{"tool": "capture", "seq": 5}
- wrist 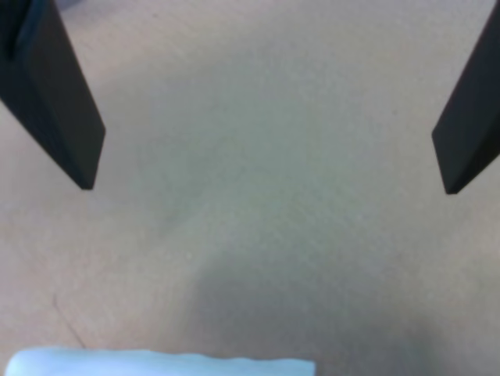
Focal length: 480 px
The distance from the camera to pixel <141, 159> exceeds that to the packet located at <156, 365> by 8 centimeters.
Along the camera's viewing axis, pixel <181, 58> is 22 centimeters out.
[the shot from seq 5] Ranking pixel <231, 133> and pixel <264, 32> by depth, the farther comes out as pixel <264, 32>.
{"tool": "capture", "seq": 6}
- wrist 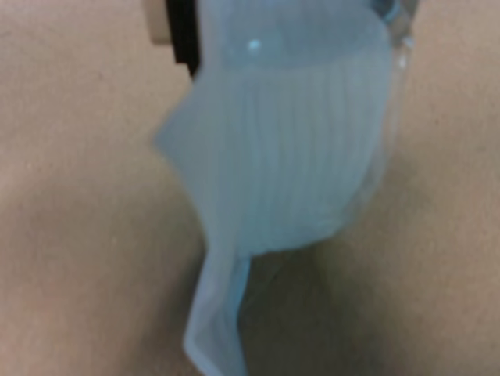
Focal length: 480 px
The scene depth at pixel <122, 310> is 10 centimeters.
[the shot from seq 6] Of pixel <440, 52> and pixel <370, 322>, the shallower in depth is pixel <370, 322>.
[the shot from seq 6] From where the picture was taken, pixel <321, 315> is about 10 centimeters away.
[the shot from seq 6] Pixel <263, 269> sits 11 centimeters from the camera.
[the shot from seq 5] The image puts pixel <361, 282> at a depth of 15 centimeters.
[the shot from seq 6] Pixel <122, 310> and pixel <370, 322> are 5 centimeters apart.
